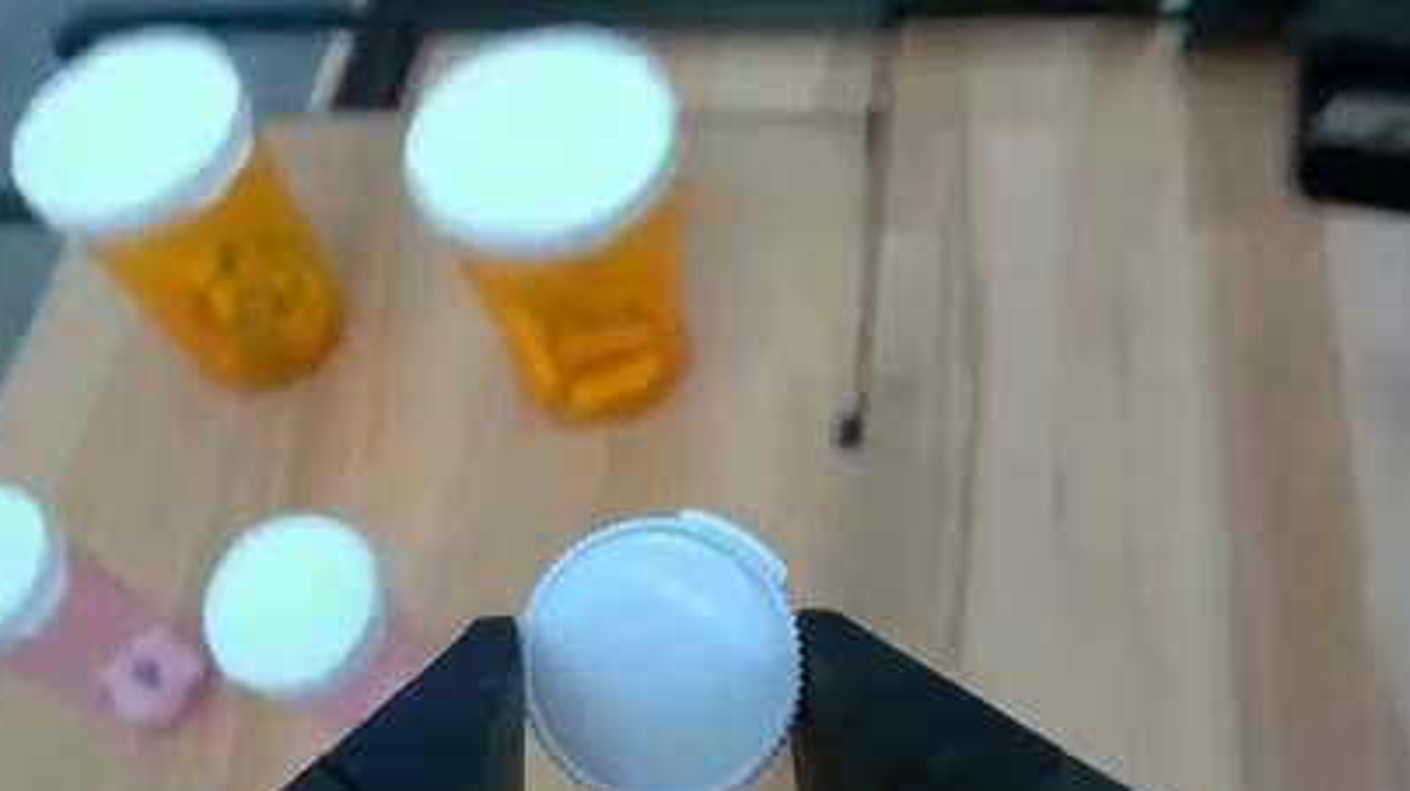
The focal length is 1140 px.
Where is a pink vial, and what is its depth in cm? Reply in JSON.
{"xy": [313, 642], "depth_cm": 15.9}
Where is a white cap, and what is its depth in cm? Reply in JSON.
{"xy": [656, 624], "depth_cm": 9.7}
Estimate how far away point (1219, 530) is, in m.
0.345
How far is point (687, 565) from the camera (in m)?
0.097
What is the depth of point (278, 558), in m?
0.165
